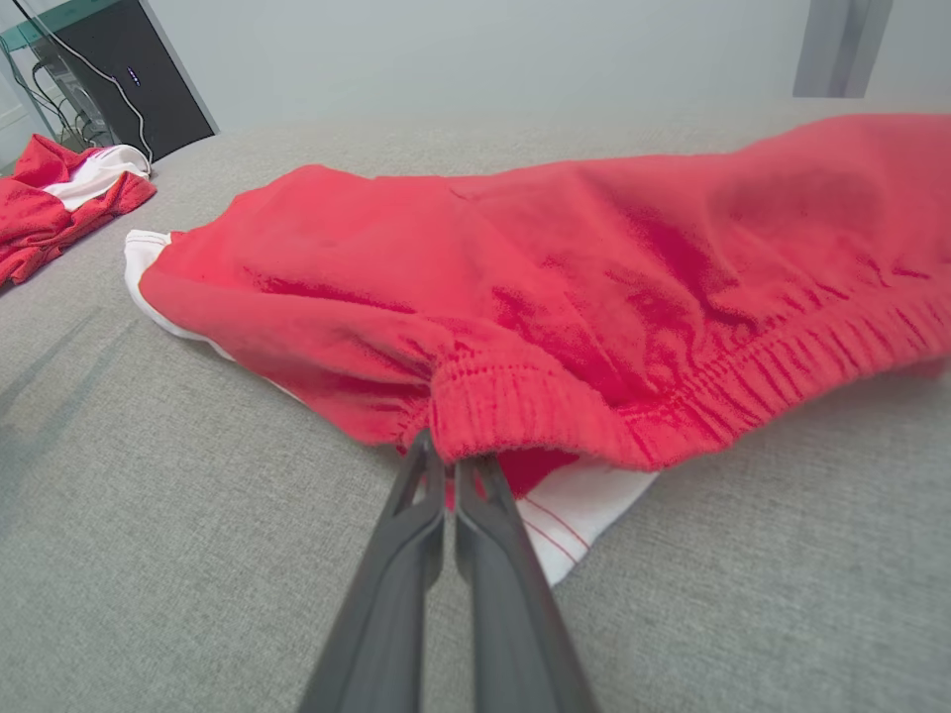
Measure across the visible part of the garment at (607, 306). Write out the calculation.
Physical size ≈ 9.9 cm
Endpoints: (594, 160), (627, 506)
Apparent size = sqrt((627 - 594)^2 + (506 - 160)^2) = 348 px
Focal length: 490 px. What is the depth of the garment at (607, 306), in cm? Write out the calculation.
Distance = focal length * physical size / apparent size = 490 * 9.9 / 348 = 13.9 cm
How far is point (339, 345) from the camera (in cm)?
14.9
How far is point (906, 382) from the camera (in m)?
0.135
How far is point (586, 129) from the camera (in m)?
0.294
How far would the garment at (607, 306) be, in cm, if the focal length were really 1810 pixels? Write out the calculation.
Distance = focal length * physical size / apparent size = 1810 * 9.9 / 348 = 51.5 cm
